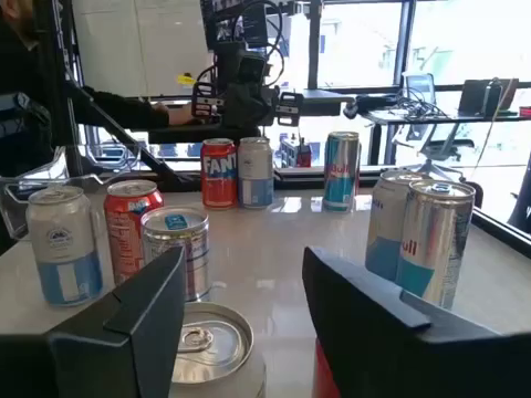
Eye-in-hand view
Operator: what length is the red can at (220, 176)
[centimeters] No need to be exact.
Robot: About 13 cm.
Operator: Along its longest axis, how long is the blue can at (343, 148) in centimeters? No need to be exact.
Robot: About 14 cm.
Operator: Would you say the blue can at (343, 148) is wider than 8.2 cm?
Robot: No.
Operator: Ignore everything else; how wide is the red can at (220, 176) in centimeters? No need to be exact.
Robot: About 6 cm.
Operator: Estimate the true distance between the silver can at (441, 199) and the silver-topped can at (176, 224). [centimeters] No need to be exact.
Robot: About 23 cm.
